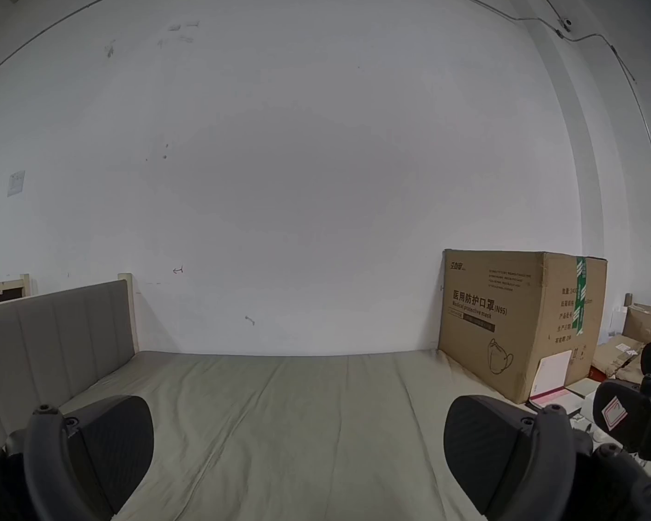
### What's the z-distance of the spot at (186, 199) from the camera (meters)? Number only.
1.054

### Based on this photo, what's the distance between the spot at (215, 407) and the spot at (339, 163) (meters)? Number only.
1.078

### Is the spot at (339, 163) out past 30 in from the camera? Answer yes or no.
yes

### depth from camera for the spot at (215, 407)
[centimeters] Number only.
64.8

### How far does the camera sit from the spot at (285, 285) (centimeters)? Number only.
112.5

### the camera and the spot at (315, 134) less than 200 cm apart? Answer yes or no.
yes

